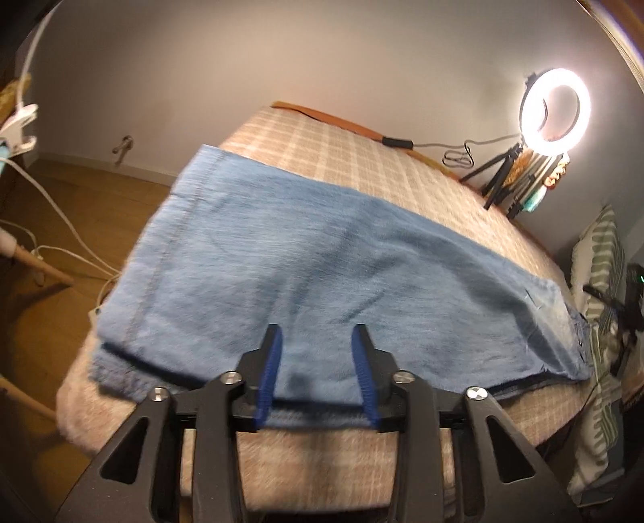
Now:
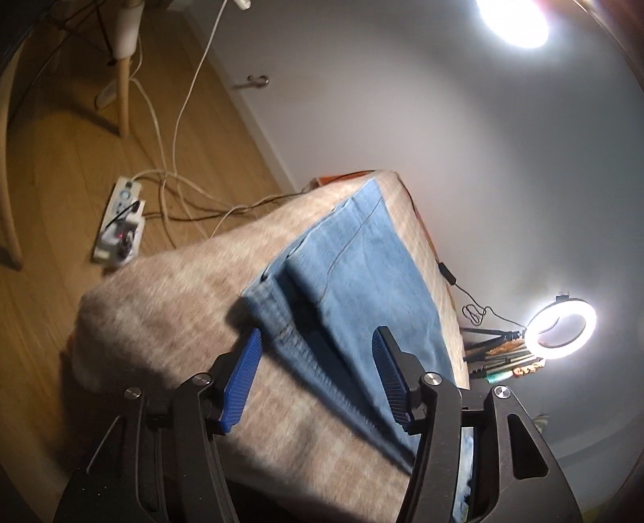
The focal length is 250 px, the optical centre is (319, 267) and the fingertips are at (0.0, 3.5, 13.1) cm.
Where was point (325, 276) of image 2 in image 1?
[134, 310]
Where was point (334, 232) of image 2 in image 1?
[145, 252]
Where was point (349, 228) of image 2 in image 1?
[166, 230]
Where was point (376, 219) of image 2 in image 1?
[212, 184]
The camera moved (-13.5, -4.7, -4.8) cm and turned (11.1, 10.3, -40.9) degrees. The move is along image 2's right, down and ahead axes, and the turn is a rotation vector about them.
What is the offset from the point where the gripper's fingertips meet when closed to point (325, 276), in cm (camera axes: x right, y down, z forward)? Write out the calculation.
Match in image 1: (134, 310)
Lens distortion: too large to triangulate
Estimated depth ≈ 14.4 cm
Right of the camera = (x − centre x) × depth ÷ focal length = (325 − 319) × 14.4 ÷ 250 = 0.3 cm
Down from the camera = (y − centre y) × depth ÷ focal length = (276 − 267) × 14.4 ÷ 250 = 0.5 cm
From the fingertips = (right, down, depth) − fingertips = (0.3, 0.5, 14.4) − (0.0, 3.5, 13.1) = (0.3, -3.0, 1.3) cm
Between the fingers? no
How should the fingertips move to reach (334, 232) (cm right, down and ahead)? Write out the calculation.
Match in image 1: (145, 252)
Lens distortion: too large to triangulate
Estimated depth ≈ 17.4 cm
Right of the camera = (x − centre x) × depth ÷ focal length = (334 − 319) × 17.4 ÷ 250 = 1.0 cm
Down from the camera = (y − centre y) × depth ÷ focal length = (232 − 267) × 17.4 ÷ 250 = -2.4 cm
From the fingertips = (right, down, depth) − fingertips = (1.0, -2.4, 17.4) − (0.0, 3.5, 13.1) = (1.0, -5.9, 4.3) cm
Between the fingers? no
